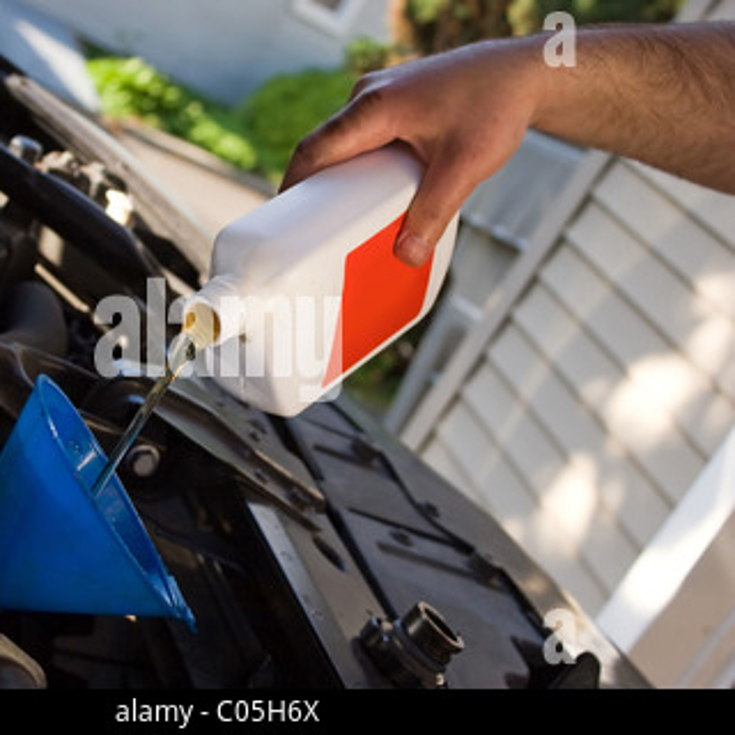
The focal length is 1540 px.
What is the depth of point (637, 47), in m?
0.994
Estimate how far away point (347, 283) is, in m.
0.877
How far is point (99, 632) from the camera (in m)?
0.908
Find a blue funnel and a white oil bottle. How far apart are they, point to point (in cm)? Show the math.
Blue funnel: pixel (63, 524), depth ~ 77.2 cm
White oil bottle: pixel (313, 283), depth ~ 84.8 cm
Difference across the image ~ 18.0 cm
Depth difference = 84.8 - 77.2 = 7.6 cm
Straight-line distance = sqrt(difference across the image**2 + depth difference**2) = sqrt(18.0**2 + 7.6**2) = 19.5 cm
